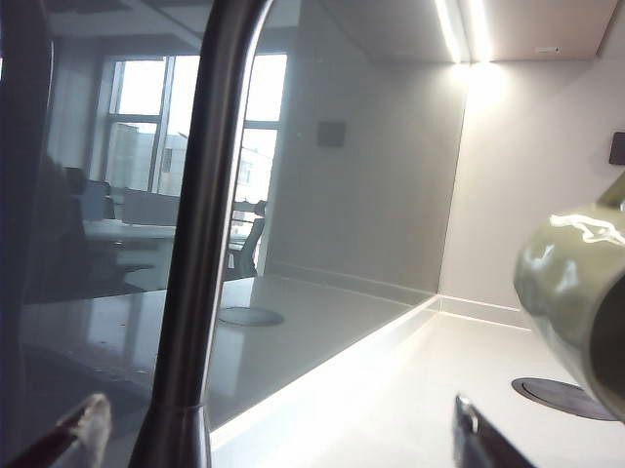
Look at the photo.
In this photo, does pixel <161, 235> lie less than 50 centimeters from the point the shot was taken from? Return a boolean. True
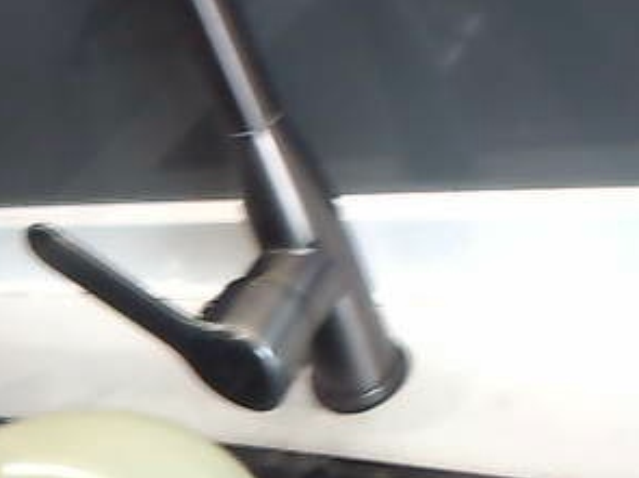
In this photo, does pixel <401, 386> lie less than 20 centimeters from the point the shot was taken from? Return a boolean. False
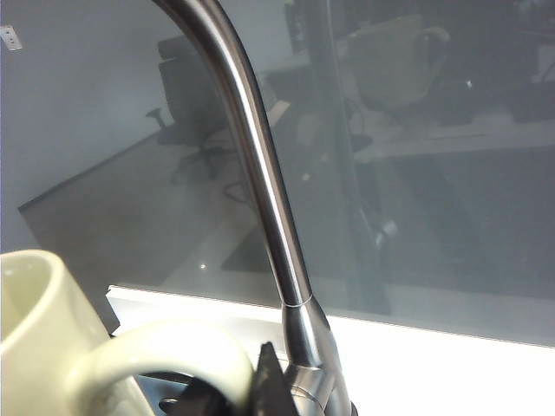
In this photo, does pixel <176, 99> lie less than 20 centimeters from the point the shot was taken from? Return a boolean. False
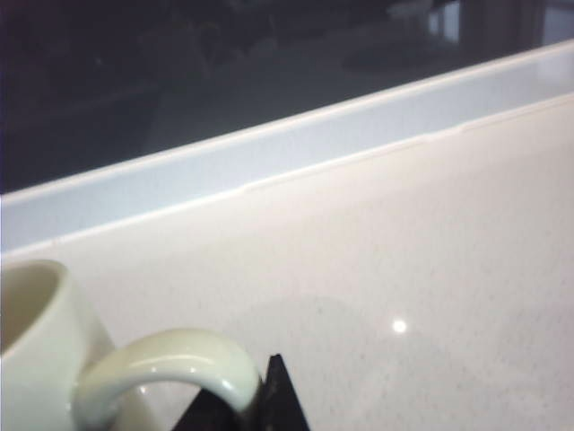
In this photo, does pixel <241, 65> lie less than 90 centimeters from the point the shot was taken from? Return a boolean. True
